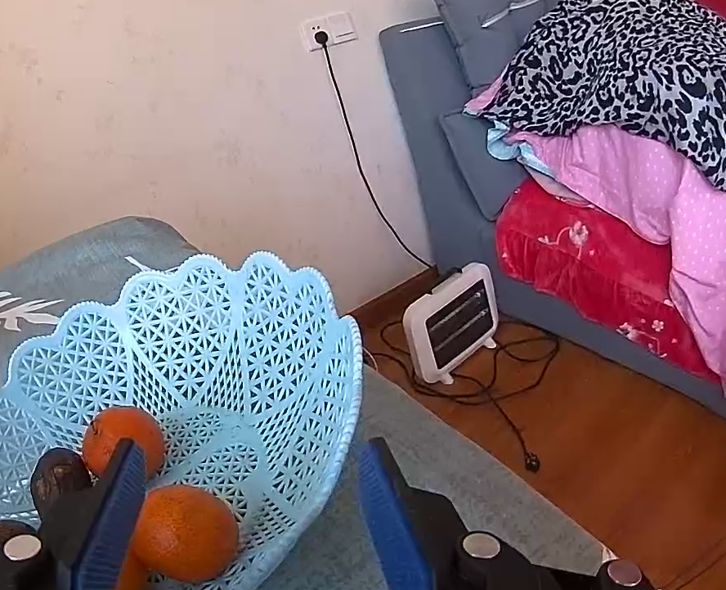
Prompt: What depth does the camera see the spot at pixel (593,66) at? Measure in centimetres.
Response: 109.8 cm

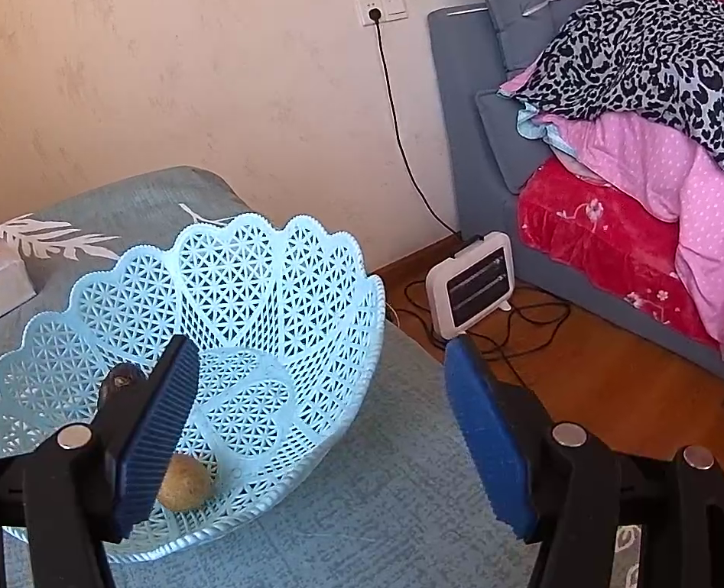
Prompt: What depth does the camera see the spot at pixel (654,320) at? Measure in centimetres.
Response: 107.2 cm

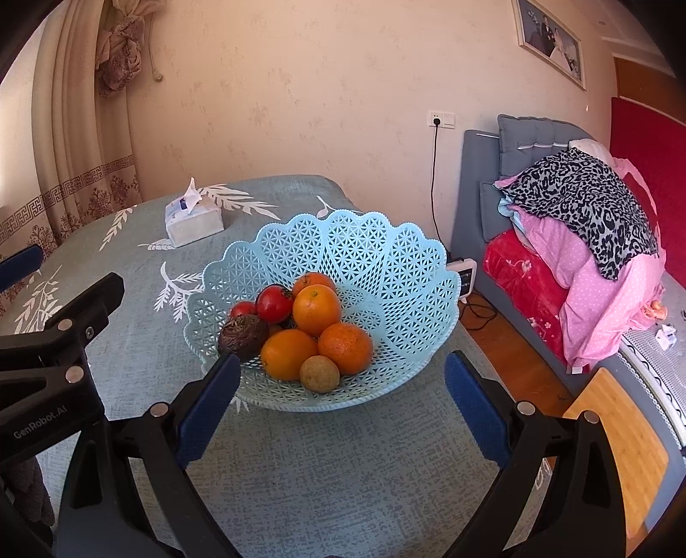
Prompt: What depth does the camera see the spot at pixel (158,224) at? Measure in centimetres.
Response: 44.5 cm

